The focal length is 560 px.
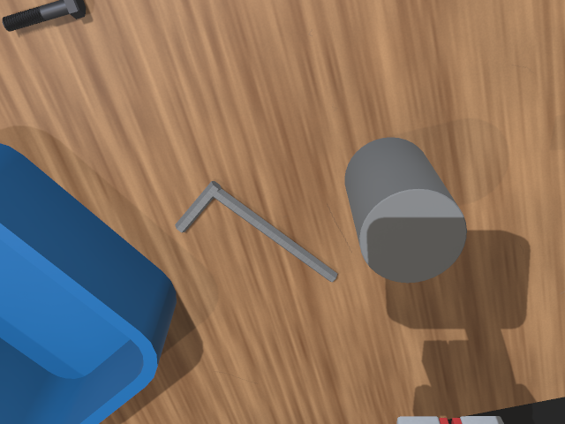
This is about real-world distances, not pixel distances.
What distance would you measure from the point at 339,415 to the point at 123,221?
6.49 inches

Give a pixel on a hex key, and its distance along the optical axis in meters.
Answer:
[255, 222], 0.262 meters

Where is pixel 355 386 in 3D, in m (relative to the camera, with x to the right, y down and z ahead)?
(0.040, 0.097, 0.312)

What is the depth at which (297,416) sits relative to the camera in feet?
1.056

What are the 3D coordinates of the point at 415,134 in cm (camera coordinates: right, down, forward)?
(5.9, -3.4, 24.8)

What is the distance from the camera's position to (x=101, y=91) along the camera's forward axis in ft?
0.789

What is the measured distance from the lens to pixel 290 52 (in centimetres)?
23.3

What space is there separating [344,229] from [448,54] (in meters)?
0.091

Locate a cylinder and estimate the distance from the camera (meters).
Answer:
(403, 212), 0.201 meters

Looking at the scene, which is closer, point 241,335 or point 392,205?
point 392,205

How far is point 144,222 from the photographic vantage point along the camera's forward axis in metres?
0.268

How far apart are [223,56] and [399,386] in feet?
0.656

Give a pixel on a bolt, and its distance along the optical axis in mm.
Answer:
(44,13), 219 mm

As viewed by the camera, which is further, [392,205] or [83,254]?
[83,254]

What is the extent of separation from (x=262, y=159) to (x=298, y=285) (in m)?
0.070

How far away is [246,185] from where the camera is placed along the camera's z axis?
259 millimetres

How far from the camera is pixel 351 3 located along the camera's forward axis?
0.224 metres

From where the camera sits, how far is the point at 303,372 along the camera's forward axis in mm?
308

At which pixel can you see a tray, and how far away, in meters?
[56, 329], 0.292 meters

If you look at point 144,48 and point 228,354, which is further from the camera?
point 228,354

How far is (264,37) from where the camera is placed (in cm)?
23.0
